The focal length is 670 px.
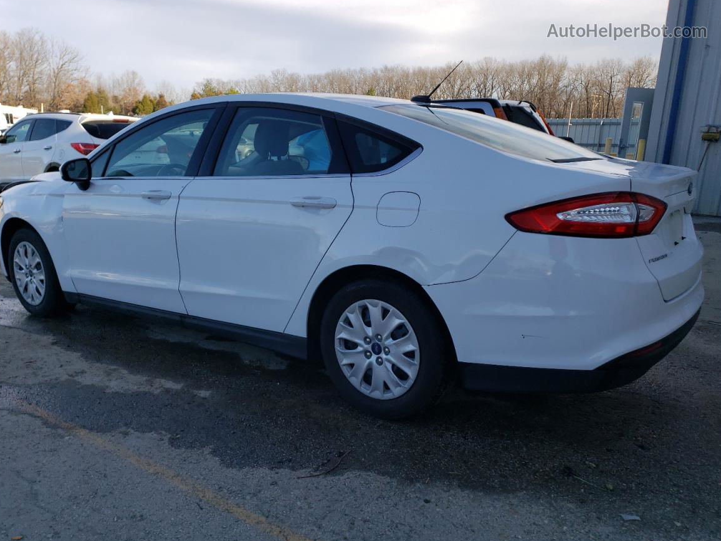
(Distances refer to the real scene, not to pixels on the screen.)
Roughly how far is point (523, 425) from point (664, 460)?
69 cm

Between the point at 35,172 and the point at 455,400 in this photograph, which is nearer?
the point at 455,400

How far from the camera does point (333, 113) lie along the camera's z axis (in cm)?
372

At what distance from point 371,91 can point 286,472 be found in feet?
102

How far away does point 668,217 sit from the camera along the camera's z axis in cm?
319

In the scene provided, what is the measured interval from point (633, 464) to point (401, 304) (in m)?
1.32

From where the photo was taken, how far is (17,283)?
17.8ft

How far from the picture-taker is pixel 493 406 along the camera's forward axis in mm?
3818

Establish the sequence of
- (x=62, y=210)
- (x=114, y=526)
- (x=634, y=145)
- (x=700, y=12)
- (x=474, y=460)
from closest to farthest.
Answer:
(x=114, y=526) → (x=474, y=460) → (x=62, y=210) → (x=700, y=12) → (x=634, y=145)

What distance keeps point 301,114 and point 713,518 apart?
9.32 ft

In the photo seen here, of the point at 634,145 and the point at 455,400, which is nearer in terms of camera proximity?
the point at 455,400

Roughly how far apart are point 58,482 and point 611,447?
2614 millimetres

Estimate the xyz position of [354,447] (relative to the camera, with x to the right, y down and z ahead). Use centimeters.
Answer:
(-3, 88, 330)

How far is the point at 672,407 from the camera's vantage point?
3803 millimetres

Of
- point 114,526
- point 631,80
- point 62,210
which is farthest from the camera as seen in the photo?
point 631,80

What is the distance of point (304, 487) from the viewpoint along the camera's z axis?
115 inches

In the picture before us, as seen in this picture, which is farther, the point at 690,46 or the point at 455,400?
the point at 690,46

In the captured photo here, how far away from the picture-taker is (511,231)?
116 inches

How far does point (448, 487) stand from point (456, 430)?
582 mm

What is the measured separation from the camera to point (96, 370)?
4305mm

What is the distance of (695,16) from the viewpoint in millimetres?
11923

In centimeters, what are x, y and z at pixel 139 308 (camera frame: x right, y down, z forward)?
(-151, 26, 452)

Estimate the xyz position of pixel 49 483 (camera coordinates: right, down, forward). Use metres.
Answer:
(-1.38, 0.94, 2.92)
